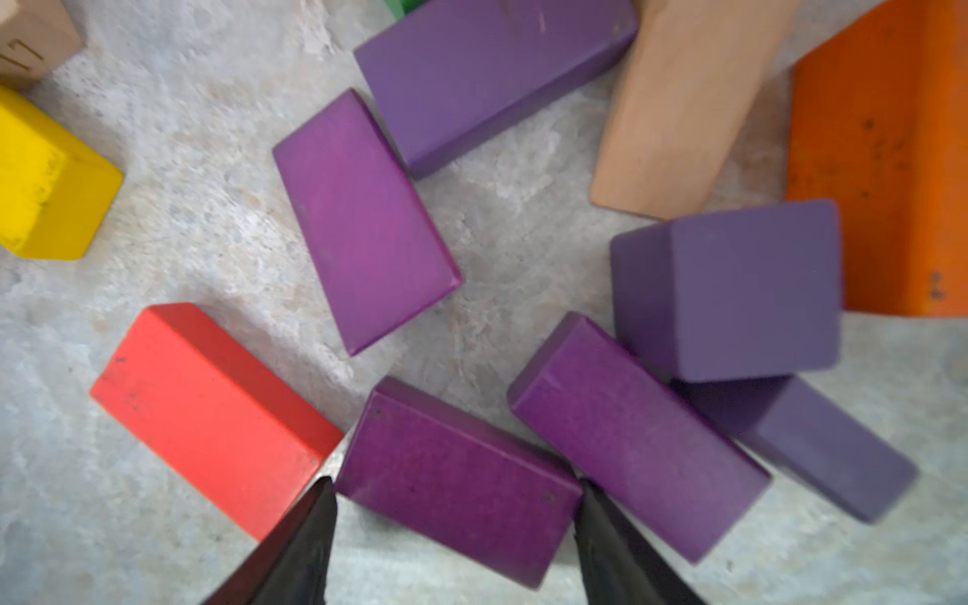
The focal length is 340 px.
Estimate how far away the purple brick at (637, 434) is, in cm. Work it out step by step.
Physical size ≈ 2.8 cm
Edge pixels: (596, 482), (673, 393)
Apparent size = sqrt((673 - 596)^2 + (482 - 393)^2) = 118 px
Distance = focal length * physical size / apparent size = 340 * 2.8 / 118 = 8.1 cm
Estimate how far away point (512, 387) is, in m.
0.094
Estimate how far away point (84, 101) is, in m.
0.099
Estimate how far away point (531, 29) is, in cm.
7.8
